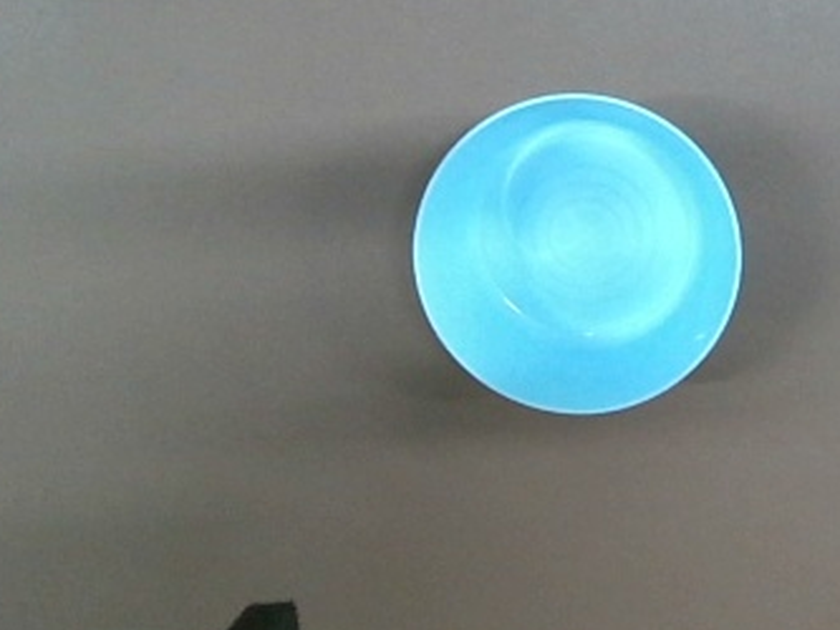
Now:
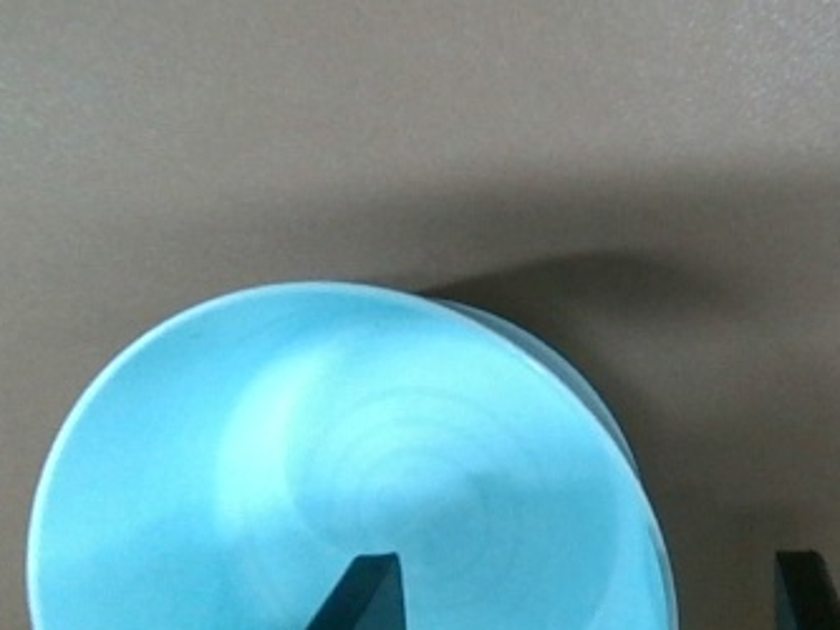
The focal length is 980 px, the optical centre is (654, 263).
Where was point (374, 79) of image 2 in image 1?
out of view
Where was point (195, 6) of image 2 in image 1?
out of view
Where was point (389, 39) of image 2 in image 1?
out of view
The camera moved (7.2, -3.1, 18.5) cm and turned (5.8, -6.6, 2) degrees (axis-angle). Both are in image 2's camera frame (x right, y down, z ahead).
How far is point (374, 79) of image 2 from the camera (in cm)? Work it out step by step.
Same point in image 1: out of view, so can't triangulate
Depth by eye ≈ 20.2 cm
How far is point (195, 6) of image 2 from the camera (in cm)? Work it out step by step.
Same point in image 1: out of view, so can't triangulate
Depth by eye ≈ 20.5 cm
